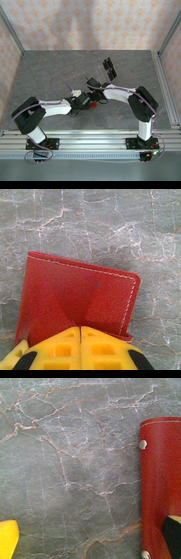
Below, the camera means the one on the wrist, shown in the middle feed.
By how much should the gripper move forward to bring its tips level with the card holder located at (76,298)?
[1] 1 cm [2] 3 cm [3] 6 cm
[1] 1 cm
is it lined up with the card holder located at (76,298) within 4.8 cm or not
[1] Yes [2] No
[1] Yes
